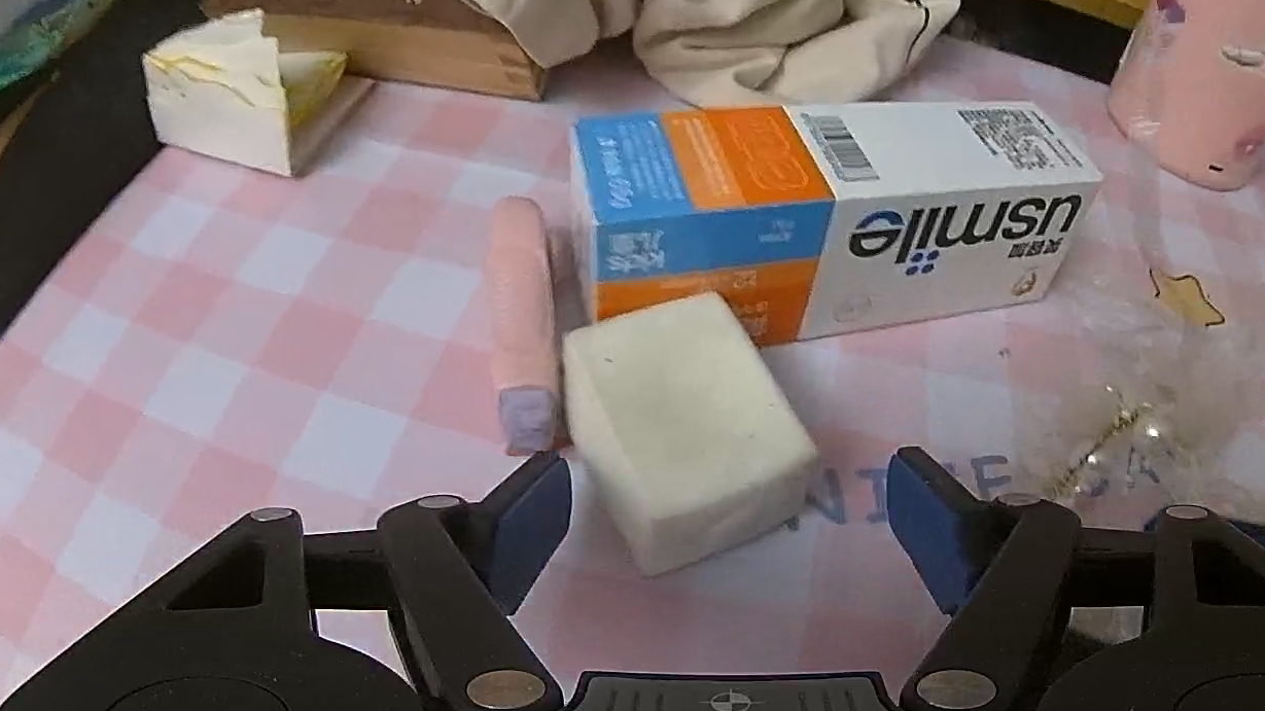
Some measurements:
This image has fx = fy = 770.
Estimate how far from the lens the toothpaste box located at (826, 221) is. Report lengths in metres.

Seen from the camera, the toothpaste box located at (826, 221) lies at a depth of 0.183 metres.

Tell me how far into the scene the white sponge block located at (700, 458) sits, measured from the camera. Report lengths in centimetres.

From the lens, the white sponge block located at (700, 458) is about 15.7 centimetres away.

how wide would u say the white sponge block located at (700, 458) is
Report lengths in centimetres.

A grasp on the white sponge block located at (700, 458) requires a jaw opening of about 4.5 centimetres.

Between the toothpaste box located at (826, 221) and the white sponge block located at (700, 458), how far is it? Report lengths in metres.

The white sponge block located at (700, 458) and the toothpaste box located at (826, 221) sit about 0.064 metres from each other.

